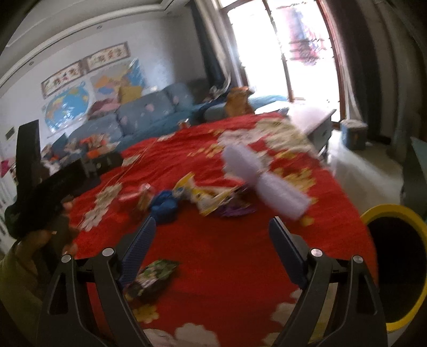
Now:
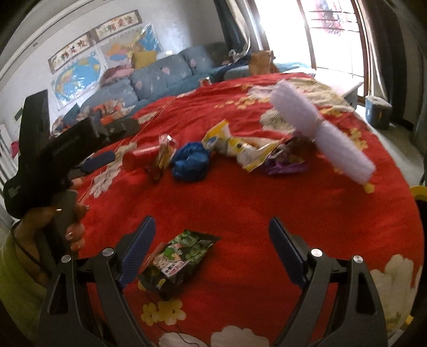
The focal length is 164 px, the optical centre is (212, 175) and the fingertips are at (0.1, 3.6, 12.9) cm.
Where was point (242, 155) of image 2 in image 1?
[201, 203]
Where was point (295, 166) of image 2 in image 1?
[242, 210]
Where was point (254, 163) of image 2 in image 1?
[209, 209]
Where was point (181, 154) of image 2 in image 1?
[157, 200]
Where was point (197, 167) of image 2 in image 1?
[168, 212]
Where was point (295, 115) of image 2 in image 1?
[241, 170]
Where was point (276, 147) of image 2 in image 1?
[228, 195]
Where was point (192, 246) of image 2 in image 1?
[163, 269]
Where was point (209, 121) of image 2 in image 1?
[182, 170]
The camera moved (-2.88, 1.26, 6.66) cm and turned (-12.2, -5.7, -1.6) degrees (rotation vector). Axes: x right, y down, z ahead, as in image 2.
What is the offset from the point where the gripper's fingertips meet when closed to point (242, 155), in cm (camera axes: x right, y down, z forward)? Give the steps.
Same point in image 1: (201, 203)
Lens distortion: small
Without the rotation = (201, 203) rotated by (12.2, 5.7, 1.6) degrees = (217, 168)
Shift in x = 217 − 242 = -25 px
Pixels from centre = 217 − 212 = 5 px
Depth = (focal length × move right − pixels from centre × move ahead) ÷ shift = (164 × (-2.88) − 5 × 6.66) ÷ (-25) = (-472.32 − 33.3) ÷ (-25) = -505.62 ÷ (-25) = 20.2 cm
Right of the camera ≈ 3.8 cm
Down from the camera ≈ -2.6 cm
From the fingertips = (right, down, depth) − fingertips = (3.8, -2.6, 20.2) − (0.1, 3.6, 12.9) = (3.7, -6.2, 7.3) cm
If I closed now, would that point be between the fingertips? no
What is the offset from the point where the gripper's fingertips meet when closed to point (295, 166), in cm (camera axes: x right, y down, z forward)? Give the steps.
Same point in image 1: (242, 210)
Lens distortion: too large to triangulate
Depth by eye ≈ 17.7 cm
Right of the camera ≈ 9.9 cm
Down from the camera ≈ -1.1 cm
From the fingertips = (right, down, depth) − fingertips = (9.9, -1.1, 17.7) − (0.1, 3.6, 12.9) = (9.8, -4.7, 4.8) cm
If I closed now, would that point be between the fingertips? no
